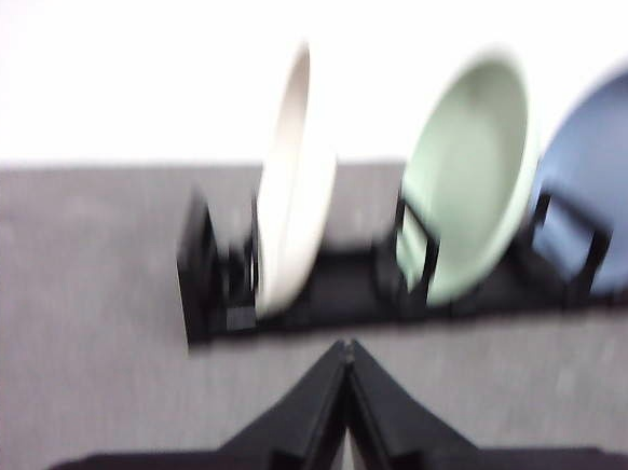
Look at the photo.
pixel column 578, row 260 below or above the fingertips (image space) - above
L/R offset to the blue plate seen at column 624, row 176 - 25.5 centimetres to the right
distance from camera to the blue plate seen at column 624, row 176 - 45.4 centimetres
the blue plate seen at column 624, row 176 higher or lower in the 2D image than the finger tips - higher
